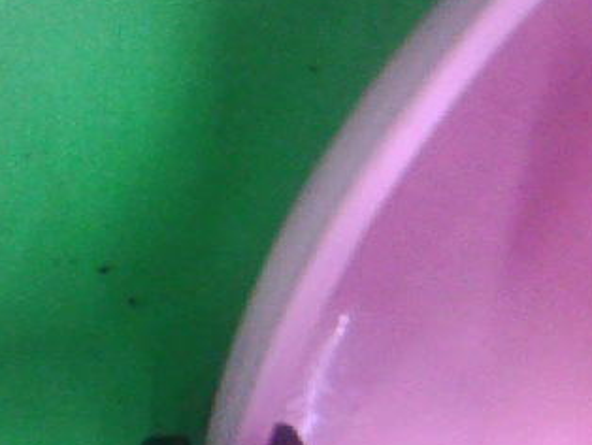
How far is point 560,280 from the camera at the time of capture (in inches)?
4.89

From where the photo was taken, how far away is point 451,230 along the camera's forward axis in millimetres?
118

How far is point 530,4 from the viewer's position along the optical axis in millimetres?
113

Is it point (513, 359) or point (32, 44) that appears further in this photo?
point (513, 359)

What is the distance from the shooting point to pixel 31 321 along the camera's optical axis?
0.116m

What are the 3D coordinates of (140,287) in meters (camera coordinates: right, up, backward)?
(-0.020, -0.008, -0.118)

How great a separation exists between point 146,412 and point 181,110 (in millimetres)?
41

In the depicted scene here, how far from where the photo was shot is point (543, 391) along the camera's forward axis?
128 mm

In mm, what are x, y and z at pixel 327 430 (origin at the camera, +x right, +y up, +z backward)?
(4, -26, -119)

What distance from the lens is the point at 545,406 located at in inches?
5.09

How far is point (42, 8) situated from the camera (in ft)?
0.339

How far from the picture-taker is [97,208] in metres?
0.113

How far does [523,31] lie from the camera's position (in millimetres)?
114

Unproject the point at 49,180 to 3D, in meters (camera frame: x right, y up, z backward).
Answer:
(-0.029, 0.005, -0.110)

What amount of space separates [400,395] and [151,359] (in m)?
0.032

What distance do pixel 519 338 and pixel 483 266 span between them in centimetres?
1.2
